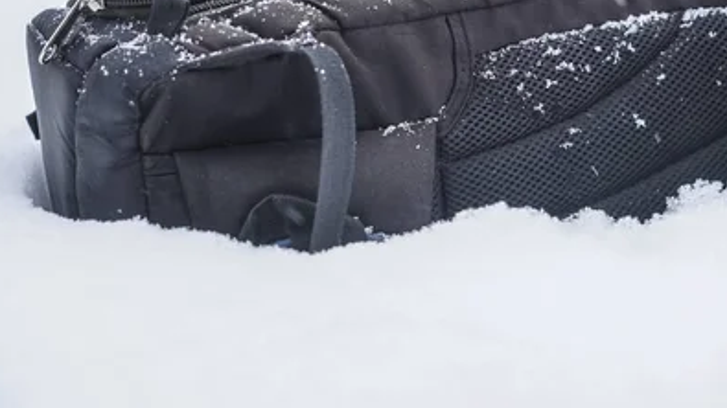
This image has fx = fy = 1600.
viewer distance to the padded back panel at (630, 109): 89.1 cm
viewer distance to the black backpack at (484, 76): 86.2 cm
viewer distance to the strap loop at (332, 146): 75.8 cm
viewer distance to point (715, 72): 91.2 cm
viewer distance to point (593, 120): 88.2 cm
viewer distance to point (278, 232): 80.9 cm
